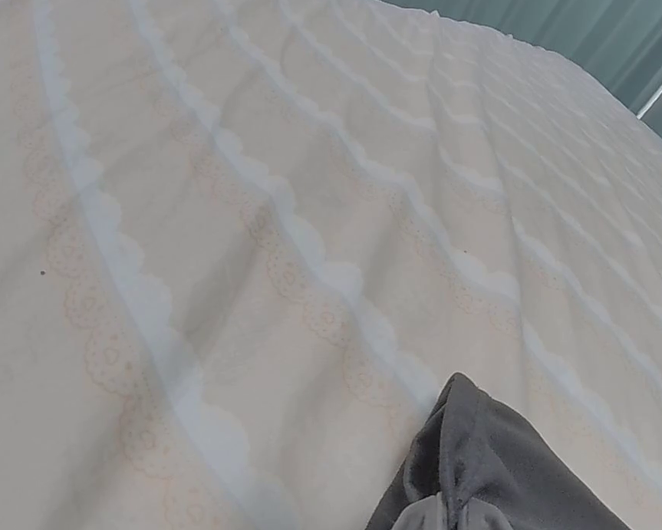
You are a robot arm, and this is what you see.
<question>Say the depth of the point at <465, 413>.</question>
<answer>13.1 cm.</answer>
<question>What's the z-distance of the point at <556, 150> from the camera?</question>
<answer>38.4 cm.</answer>
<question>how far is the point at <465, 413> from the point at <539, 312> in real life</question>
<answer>10.2 cm.</answer>
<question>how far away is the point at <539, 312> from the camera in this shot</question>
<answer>20.1 cm.</answer>
